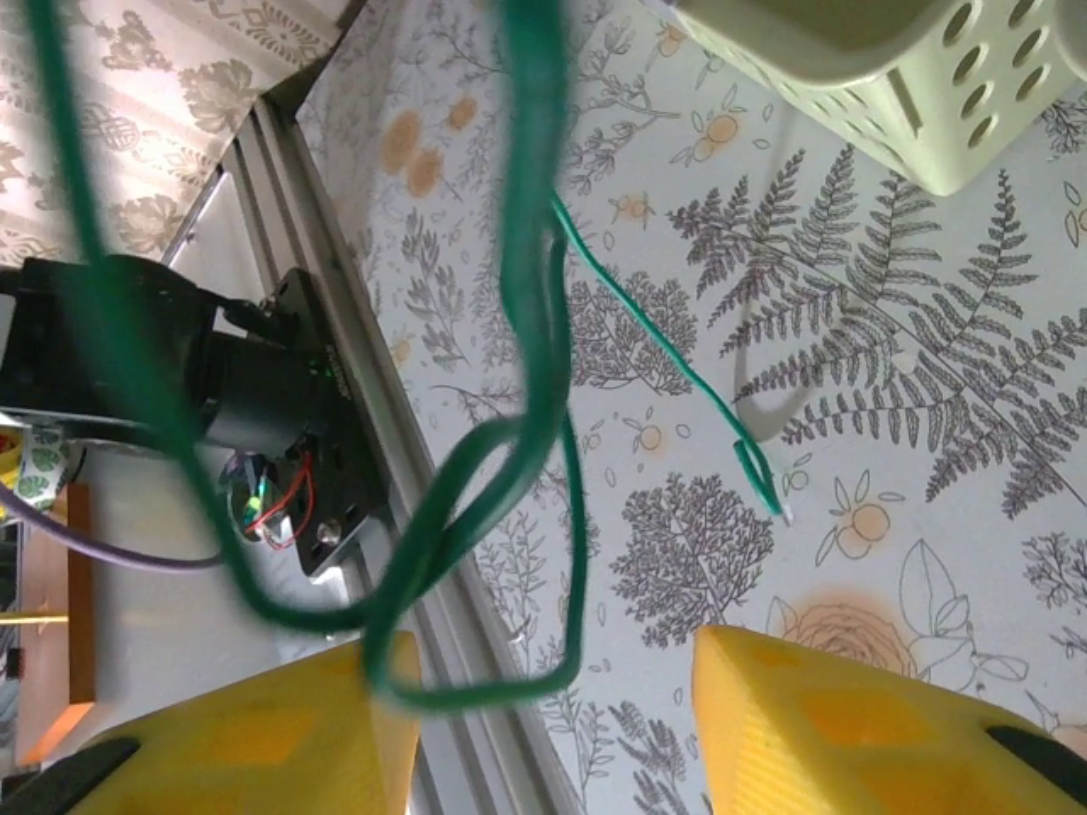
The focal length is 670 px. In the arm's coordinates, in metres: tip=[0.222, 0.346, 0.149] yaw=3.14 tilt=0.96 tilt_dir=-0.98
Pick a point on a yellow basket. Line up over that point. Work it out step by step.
Yellow basket: at (884, 85)
Going straight down, the gripper lands at: (839, 631)
Offset right in the image ≈ 0.048 m
Offset up in the image ≈ 0.113 m
Image right, in the arm's axes = (cos(yaw), sin(yaw)) = (cos(3.14), sin(3.14)) = (-1.000, 0.002)
Image up, in the arm's axes = (-sin(yaw), cos(yaw)) = (-0.002, -1.000)
Move = offset right × image right + offset up × image up = 0.048 × (-1.000, 0.002) + 0.113 × (-0.002, -1.000) = (-0.048, -0.113) m
New position = tip + move = (0.222, 0.346) + (-0.048, -0.113) = (0.174, 0.233) m
Distance to move = √((-0.048)² + (-0.113)²) = 0.123 m
Lined up before the move (within 0.02 m)? 0.123 ≥ 0.02, so no
